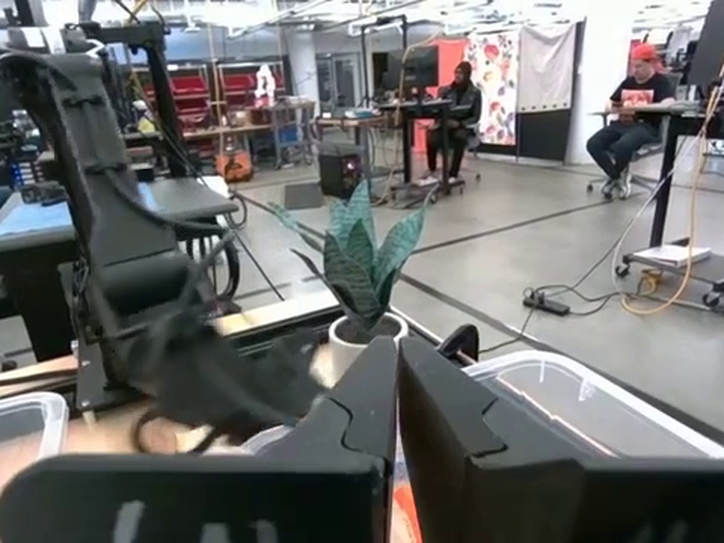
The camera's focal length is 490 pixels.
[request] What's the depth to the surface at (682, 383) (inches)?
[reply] 82.5 inches
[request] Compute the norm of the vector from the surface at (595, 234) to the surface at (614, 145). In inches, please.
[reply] 46.5 inches
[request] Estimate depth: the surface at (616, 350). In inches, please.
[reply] 93.3 inches
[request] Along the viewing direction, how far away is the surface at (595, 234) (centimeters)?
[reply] 395.4 centimeters
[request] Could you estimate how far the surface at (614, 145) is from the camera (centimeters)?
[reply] 458.3 centimeters
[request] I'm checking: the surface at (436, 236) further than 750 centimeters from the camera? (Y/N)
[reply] N
